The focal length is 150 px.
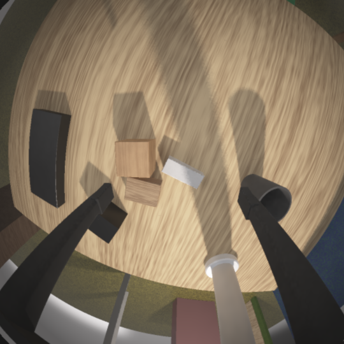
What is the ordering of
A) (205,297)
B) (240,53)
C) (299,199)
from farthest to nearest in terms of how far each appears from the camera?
(205,297)
(299,199)
(240,53)

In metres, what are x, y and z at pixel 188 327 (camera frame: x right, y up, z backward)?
(0.122, -1.803, -1.138)

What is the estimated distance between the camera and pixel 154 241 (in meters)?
0.334

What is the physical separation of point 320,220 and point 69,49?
0.815 m

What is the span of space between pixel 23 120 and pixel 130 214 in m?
0.412

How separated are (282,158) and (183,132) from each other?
0.687ft

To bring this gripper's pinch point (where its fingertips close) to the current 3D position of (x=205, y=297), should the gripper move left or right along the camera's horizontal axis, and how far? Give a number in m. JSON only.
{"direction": "right", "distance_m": 0.381}

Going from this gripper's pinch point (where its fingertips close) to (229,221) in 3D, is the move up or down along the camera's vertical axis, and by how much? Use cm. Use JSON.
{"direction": "down", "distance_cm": 9.0}

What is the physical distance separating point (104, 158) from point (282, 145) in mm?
357

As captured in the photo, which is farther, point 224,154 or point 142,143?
point 224,154

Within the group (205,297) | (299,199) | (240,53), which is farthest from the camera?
(205,297)

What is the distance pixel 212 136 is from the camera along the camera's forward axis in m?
0.259

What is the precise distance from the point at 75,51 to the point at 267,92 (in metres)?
0.416

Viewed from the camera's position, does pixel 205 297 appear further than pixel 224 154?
Yes

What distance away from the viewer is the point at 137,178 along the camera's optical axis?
0.267 metres

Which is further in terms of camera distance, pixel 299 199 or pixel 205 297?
pixel 205 297

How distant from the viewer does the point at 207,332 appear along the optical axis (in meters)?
1.070

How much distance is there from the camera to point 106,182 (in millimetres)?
300

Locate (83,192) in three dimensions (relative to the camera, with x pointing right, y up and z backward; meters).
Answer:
(-0.203, -0.047, -0.314)

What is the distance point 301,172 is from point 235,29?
1.111ft

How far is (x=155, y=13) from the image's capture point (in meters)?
0.193

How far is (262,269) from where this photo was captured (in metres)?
0.351

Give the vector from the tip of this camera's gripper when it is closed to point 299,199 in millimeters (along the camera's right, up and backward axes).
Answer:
(304, -51, -156)

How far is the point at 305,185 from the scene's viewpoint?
26.8 centimetres

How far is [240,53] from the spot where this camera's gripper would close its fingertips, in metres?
0.281

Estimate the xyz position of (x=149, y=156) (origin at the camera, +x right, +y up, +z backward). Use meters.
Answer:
(-0.033, 0.022, -0.225)

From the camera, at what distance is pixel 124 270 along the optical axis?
0.380 m
